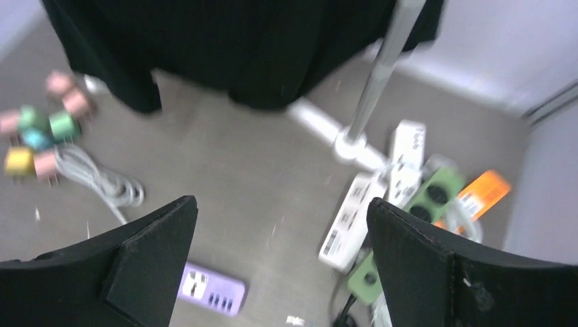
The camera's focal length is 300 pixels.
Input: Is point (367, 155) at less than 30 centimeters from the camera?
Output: no
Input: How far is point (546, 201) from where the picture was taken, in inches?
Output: 19.2
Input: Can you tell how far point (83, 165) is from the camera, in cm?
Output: 54.4
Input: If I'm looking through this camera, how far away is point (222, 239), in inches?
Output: 20.5
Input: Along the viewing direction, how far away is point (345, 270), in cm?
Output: 46.7
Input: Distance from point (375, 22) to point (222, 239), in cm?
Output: 41.3
